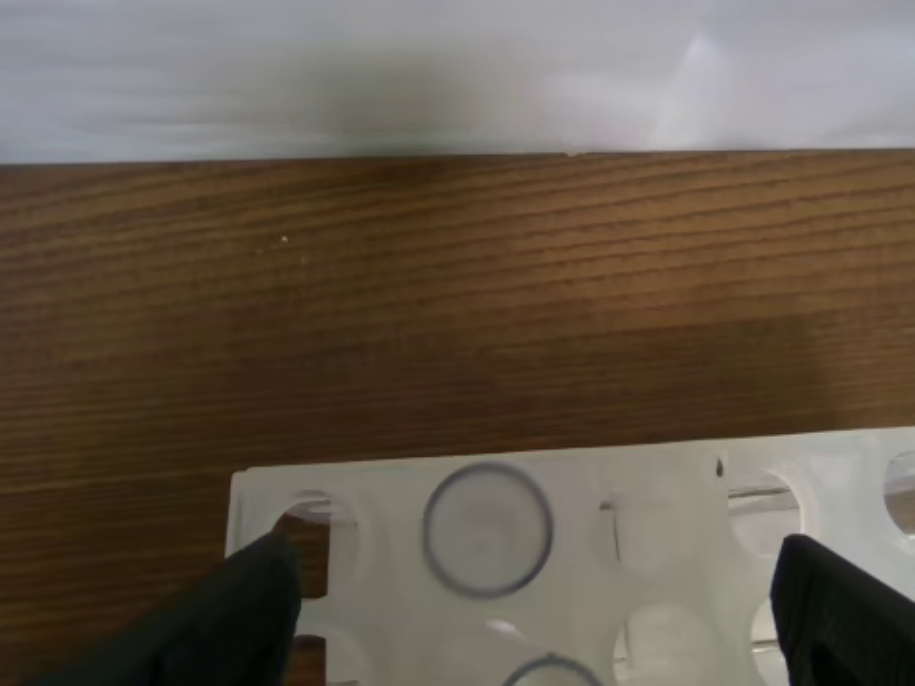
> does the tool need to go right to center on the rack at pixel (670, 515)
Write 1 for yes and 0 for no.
1
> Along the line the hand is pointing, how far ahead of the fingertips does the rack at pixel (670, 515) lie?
1.0 inches
